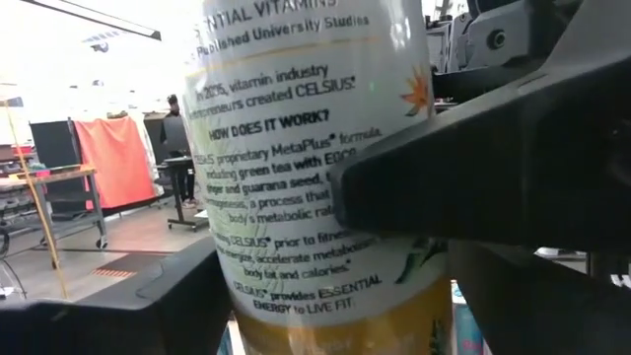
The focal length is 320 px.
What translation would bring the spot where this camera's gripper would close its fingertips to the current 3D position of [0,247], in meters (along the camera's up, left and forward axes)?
(-0.548, 2.710, 2.582)

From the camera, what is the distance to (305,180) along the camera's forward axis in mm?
60

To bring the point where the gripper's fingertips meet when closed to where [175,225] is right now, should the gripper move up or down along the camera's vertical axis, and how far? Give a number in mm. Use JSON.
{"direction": "down", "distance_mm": 596}

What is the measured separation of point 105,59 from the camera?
4.490 meters

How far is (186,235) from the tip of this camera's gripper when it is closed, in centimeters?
419.6

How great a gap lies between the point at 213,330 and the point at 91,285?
3.574 meters

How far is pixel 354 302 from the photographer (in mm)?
66

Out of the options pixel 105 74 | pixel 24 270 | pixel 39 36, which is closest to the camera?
pixel 24 270

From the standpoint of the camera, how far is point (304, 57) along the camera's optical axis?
0.057 metres

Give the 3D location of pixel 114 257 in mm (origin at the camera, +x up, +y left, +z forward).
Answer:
(-841, 2206, 3433)

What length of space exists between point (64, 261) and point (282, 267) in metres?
4.467

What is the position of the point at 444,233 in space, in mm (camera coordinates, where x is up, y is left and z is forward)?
(-10, -24, 61)

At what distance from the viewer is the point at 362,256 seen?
0.065 meters

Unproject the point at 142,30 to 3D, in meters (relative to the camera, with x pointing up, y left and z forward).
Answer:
(1.523, 1.783, 3.207)

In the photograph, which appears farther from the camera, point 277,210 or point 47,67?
point 47,67

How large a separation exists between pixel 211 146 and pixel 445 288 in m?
0.063

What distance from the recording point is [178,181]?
4.222 meters

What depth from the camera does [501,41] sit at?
0.117 meters

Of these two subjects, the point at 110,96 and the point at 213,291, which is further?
the point at 110,96

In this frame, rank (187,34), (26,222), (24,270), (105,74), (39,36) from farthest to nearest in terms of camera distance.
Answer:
(105,74) > (39,36) > (26,222) > (24,270) > (187,34)

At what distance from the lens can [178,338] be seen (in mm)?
64

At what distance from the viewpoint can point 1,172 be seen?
330.5cm

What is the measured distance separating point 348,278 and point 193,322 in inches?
1.41

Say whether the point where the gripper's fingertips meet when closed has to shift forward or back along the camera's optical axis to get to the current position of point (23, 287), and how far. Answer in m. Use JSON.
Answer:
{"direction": "forward", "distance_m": 2.747}

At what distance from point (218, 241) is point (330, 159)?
3.3 cm

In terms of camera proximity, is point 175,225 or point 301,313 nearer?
point 301,313

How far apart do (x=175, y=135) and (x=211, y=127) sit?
13.405 ft
